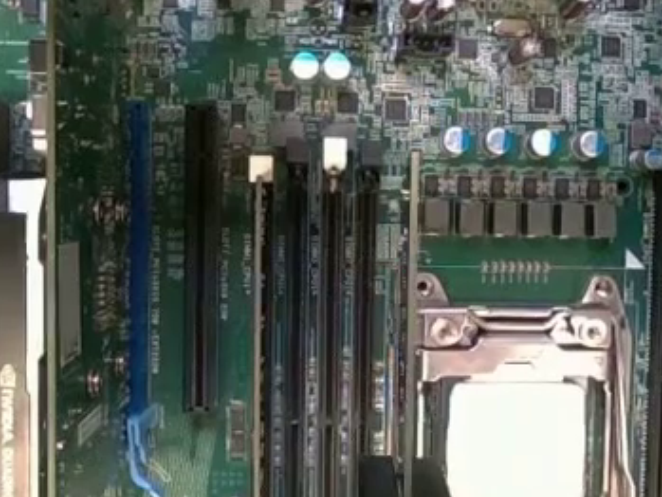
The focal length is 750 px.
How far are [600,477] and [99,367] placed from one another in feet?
0.50

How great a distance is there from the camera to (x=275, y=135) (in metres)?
0.22

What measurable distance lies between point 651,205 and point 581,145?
1.29 inches

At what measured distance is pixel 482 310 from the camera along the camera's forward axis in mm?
227

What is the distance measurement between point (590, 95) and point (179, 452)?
16.7 centimetres

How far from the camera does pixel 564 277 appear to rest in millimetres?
231

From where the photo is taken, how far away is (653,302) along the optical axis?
0.23m

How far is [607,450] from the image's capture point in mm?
229

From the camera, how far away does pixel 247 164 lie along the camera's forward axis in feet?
0.74

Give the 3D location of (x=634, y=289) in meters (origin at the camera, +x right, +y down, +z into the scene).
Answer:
(0.095, 0.013, 0.232)

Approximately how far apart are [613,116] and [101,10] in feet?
0.50

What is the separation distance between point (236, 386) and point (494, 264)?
0.285ft

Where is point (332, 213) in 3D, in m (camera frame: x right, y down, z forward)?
(0.001, -0.010, 0.221)

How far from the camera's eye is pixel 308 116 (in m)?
0.23

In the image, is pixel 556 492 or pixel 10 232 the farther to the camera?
pixel 556 492

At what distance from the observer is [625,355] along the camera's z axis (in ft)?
0.76

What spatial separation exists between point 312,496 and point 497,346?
0.238 feet

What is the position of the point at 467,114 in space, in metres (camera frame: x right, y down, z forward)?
(0.042, -0.041, 0.227)

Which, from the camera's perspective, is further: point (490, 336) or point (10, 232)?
point (490, 336)

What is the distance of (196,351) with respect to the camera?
0.22m

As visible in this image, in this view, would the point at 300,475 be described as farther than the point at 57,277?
Yes
